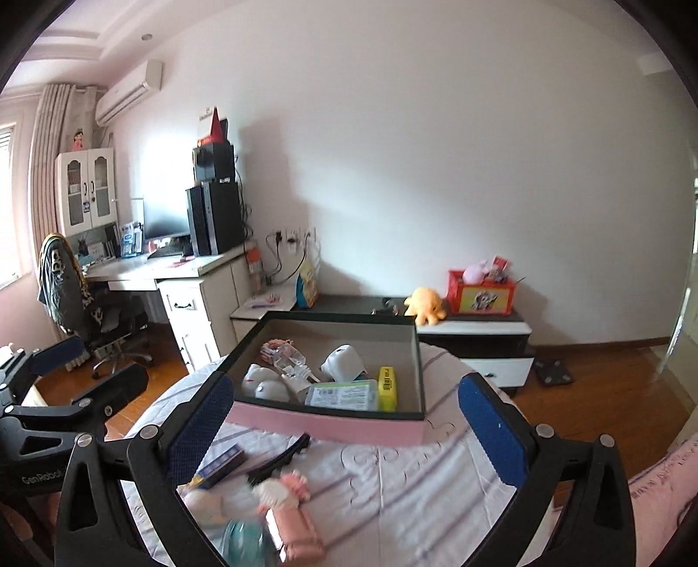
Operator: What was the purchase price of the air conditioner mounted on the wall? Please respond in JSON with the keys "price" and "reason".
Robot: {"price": null, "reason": "The purchase price cannot be determined from a photo."}
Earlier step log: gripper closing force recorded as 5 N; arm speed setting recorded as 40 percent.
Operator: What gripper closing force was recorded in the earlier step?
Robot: 5 N
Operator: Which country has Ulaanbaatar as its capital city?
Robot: Mongolia
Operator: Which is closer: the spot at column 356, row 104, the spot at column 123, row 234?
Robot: The spot at column 356, row 104.
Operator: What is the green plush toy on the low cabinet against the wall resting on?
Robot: The plush toy is orange rather than green, and it is resting on the top of the low cabinet.
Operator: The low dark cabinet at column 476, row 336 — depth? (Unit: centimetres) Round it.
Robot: Approx. 111cm.
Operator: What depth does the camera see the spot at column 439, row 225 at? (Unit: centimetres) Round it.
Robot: Approx. 132cm.
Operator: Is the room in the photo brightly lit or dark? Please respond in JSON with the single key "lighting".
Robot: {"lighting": "bright"}
